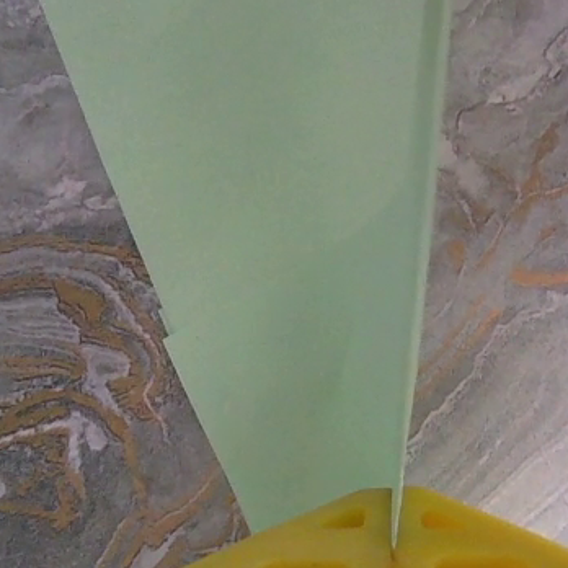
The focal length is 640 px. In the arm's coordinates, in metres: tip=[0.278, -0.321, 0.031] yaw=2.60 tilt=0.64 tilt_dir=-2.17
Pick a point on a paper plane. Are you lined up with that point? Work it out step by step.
Paper plane: pixel (275, 186)
Where the gripper would land if lowered vertically: (386, 511)
Error right in the image ~ -0.019 m
Error up in the image ~ 0.054 m
Image right, in the arm's axes = (cos(yaw), sin(yaw)) = (cos(2.60), sin(2.60)) = (-0.857, 0.516)
Image up, in the arm's axes = (-sin(yaw), cos(yaw)) = (-0.516, -0.857)
Move = error right * image right + error up * image up = -0.019 * (-0.857, 0.516) + 0.054 * (-0.516, -0.857) = (-0.012, -0.056) m
Goal = tip + move = (0.278, -0.321) + (-0.012, -0.056) = (0.266, -0.377) m
Length of the move = sqrt((-0.012)**2 + (-0.056)**2) = 0.057 m
Lined up (within 0.02 m)? 0.057 >= 0.02, so no
